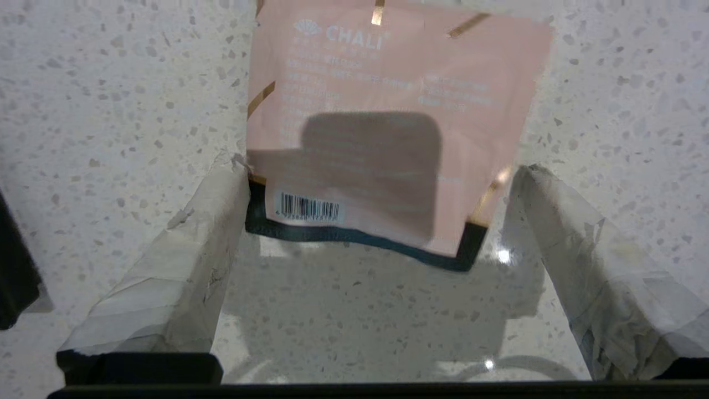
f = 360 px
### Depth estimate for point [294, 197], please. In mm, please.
117 millimetres

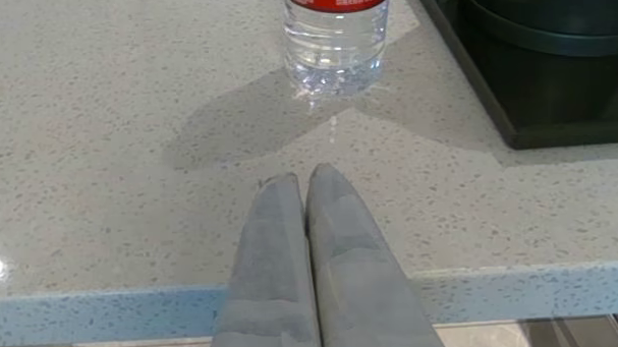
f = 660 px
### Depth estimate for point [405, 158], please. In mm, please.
398 millimetres

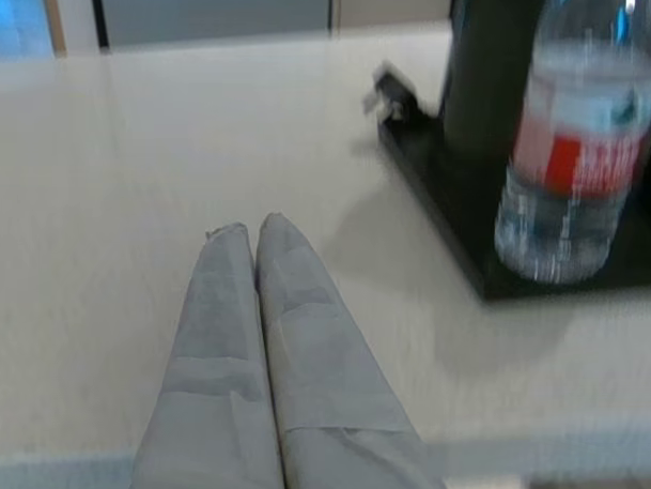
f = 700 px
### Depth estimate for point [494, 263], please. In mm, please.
464 millimetres

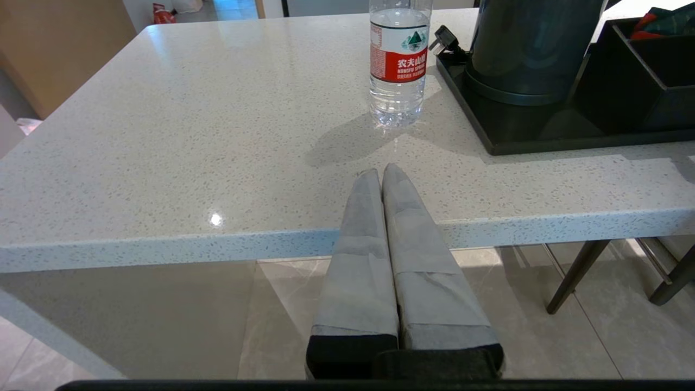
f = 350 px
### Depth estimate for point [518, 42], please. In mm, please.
411 millimetres

